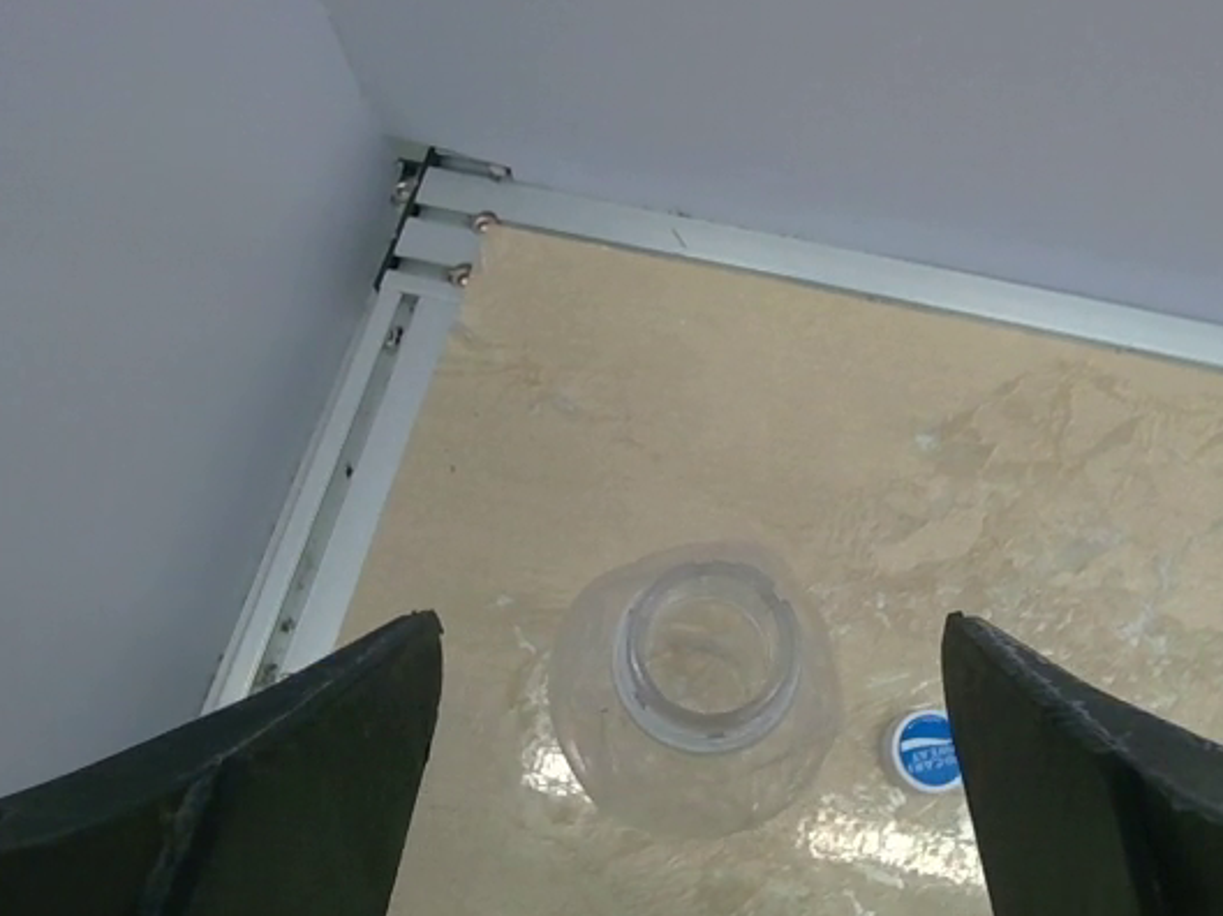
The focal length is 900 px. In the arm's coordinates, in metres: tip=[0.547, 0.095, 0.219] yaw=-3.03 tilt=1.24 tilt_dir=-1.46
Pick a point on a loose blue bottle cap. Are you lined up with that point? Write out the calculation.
Loose blue bottle cap: at (925, 748)
Going straight down, the gripper lands at: (696, 759)
Offset right in the picture ≈ 0.082 m
Offset up in the picture ≈ 0.003 m
Picture right, in the arm's axes = (cos(yaw), sin(yaw)) = (cos(-3.03), sin(-3.03)) = (-0.994, -0.111)
Picture up, in the arm's axes = (-sin(yaw), cos(yaw)) = (0.111, -0.994)
Move = offset right × picture right + offset up × picture up = 0.082 × (-0.994, -0.111) + 0.003 × (0.111, -0.994) = (-0.081, -0.012) m
Target = tip + move = (0.547, 0.095) + (-0.081, -0.012) = (0.466, 0.083) m
Length of the move = √((-0.081)² + (-0.012)²) = 0.082 m
Lined up (within 0.02 m)? 0.082 ≥ 0.02, so no
